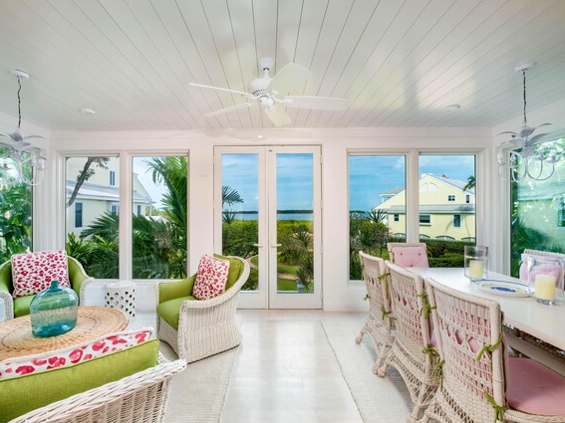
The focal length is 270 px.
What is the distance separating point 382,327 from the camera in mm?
2386

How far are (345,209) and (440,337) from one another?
2.31 meters

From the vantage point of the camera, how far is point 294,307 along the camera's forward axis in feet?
12.2

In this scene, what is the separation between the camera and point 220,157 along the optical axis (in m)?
3.70

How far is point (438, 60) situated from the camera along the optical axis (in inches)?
80.6

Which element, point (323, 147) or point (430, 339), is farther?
point (323, 147)

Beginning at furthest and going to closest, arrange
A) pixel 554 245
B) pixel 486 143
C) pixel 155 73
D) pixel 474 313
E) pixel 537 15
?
pixel 486 143 > pixel 554 245 > pixel 155 73 > pixel 537 15 > pixel 474 313

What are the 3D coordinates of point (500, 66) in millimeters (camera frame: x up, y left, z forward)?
(1111, -1654, 2147)

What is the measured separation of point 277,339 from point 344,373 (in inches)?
31.2

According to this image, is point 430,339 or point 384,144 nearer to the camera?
point 430,339

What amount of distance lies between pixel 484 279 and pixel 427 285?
126cm

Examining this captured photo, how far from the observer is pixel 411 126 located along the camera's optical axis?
3.68 meters

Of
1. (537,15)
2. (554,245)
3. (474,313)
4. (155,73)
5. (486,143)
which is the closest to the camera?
(474,313)

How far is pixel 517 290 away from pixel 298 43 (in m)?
2.30

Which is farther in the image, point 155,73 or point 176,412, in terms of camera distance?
point 155,73

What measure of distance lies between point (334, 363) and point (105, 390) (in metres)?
2.04

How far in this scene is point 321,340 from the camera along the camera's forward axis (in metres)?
2.80

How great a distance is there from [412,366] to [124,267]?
3.56 meters

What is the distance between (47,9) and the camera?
142 centimetres

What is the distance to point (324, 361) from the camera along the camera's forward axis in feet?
7.91

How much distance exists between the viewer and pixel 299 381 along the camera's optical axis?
2121 millimetres

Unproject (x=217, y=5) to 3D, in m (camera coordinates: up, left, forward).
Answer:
(1.11, 0.35, 1.42)

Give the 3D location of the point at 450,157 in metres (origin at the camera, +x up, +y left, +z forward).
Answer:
(0.76, -2.34, 3.91)
